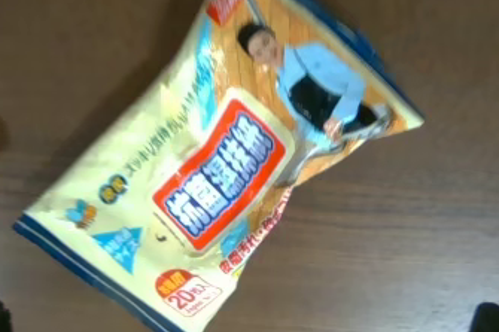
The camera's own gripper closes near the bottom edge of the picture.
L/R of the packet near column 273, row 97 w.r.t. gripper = right
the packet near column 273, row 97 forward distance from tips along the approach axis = 0.160 m
